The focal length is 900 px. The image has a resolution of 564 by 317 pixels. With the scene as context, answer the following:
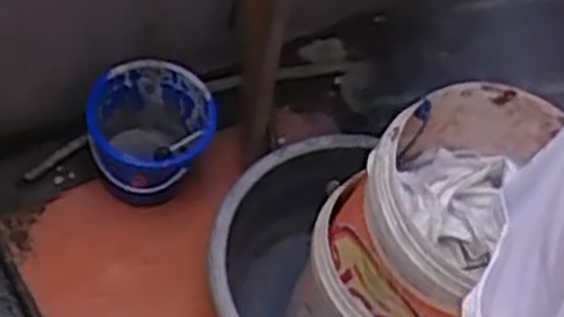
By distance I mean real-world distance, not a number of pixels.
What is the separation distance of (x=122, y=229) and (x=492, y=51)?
722 mm

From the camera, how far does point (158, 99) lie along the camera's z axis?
5.787ft

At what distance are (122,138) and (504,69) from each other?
0.71 metres

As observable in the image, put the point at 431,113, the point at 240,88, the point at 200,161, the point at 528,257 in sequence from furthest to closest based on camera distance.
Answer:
the point at 240,88
the point at 200,161
the point at 431,113
the point at 528,257

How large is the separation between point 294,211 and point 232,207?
177 millimetres

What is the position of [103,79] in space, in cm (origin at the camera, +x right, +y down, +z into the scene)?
(-33.0, -14.7, 166.8)

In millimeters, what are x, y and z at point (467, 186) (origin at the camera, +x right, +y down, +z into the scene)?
(253, 41, 1317)

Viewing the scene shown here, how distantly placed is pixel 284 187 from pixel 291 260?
0.549 feet

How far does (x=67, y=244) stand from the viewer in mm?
1658

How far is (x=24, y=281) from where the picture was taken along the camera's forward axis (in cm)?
158.0

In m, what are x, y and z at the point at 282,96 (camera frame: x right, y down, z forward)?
(-0.003, -0.126, 1.927)

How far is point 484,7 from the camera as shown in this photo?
5.193ft

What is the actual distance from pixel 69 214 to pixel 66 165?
142mm

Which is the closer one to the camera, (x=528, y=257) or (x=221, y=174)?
(x=528, y=257)

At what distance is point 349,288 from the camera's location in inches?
50.61

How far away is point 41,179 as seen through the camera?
1789mm

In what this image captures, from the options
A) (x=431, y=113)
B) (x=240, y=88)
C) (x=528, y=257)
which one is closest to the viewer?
(x=528, y=257)

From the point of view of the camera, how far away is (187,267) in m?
1.72

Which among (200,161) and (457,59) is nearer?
(457,59)

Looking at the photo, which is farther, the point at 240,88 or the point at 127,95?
the point at 240,88

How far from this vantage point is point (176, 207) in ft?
5.72

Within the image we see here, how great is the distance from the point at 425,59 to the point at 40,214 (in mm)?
738

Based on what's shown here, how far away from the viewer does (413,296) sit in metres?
1.18
